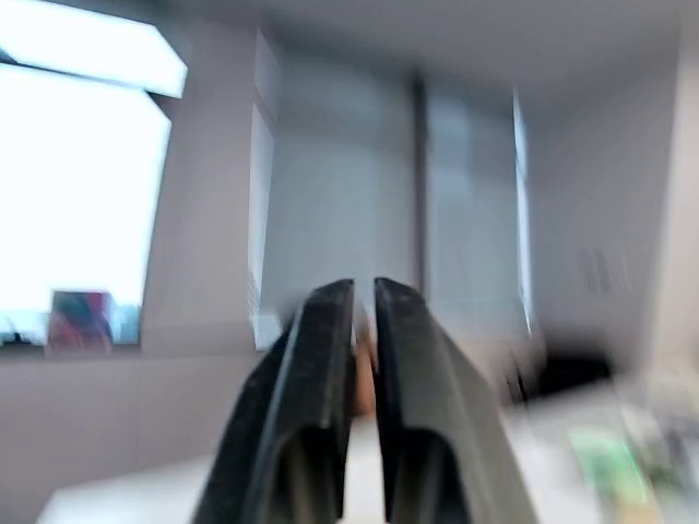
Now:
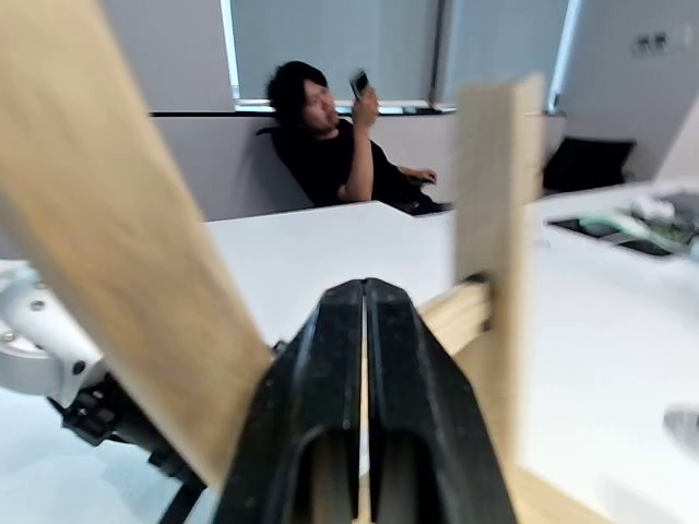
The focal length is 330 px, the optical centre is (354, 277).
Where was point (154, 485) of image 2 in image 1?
out of view
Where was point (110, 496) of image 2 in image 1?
out of view
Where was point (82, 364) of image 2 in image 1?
out of view
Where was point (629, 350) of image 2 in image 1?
out of view
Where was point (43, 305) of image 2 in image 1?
out of view
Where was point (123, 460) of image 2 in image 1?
out of view
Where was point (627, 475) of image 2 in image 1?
out of view
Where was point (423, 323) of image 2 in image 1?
on the gripper
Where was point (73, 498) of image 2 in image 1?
out of view
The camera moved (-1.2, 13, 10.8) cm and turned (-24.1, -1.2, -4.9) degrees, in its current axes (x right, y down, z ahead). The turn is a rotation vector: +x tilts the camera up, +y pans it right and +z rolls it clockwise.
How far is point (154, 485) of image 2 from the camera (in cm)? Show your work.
In image 1: out of view, so can't triangulate
Depth ≈ 20.7 cm
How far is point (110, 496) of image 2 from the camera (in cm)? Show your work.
In image 1: out of view, so can't triangulate
Depth ≈ 20.1 cm
